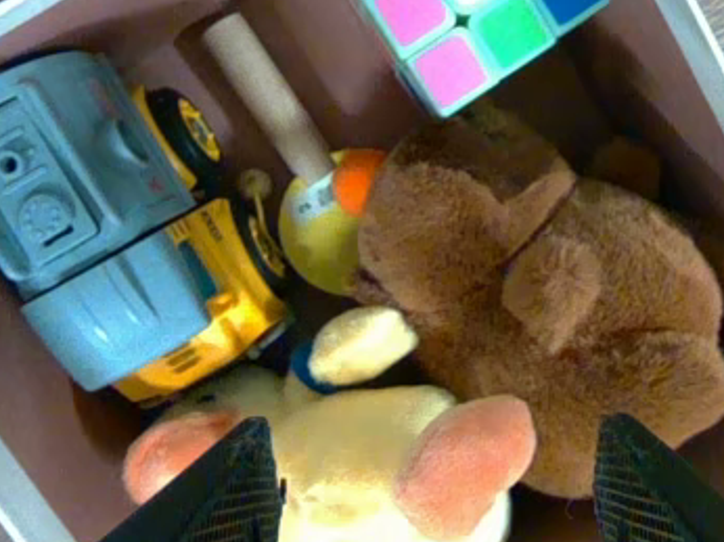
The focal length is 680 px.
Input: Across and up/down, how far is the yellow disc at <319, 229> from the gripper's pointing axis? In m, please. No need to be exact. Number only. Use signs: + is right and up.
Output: (-0.04, -0.03)
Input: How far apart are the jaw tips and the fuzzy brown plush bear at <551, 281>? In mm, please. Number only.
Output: 77
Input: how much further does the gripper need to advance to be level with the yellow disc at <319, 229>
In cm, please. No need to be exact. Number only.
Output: 13
